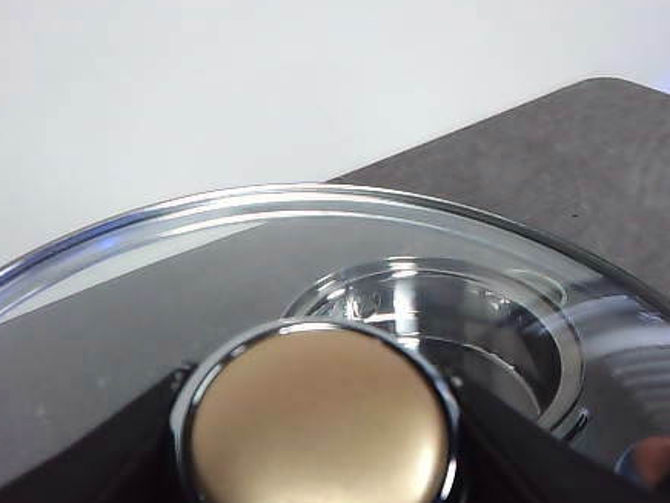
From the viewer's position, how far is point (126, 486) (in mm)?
90

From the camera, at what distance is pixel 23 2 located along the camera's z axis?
700mm

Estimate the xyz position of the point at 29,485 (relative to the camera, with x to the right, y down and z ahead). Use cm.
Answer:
(-3.8, 2.9, 8.6)

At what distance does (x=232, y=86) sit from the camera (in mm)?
869

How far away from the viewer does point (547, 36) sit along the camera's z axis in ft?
3.635

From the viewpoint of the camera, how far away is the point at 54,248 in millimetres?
194

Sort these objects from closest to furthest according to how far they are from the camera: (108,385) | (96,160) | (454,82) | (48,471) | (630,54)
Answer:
(48,471) < (108,385) < (96,160) < (454,82) < (630,54)

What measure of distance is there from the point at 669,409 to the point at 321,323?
4.42 inches

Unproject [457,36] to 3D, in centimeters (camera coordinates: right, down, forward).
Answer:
(17.6, -31.2, 101.2)

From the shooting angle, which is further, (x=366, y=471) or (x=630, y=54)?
(x=630, y=54)

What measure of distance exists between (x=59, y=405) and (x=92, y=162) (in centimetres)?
68.6

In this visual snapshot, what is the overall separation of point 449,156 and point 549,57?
266 mm

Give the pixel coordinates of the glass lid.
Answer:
(91,336)

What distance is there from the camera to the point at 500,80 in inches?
43.42

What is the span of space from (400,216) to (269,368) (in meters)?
0.114

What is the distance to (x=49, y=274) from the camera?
0.195 metres

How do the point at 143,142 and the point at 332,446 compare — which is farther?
the point at 143,142

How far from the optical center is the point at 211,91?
0.857 metres
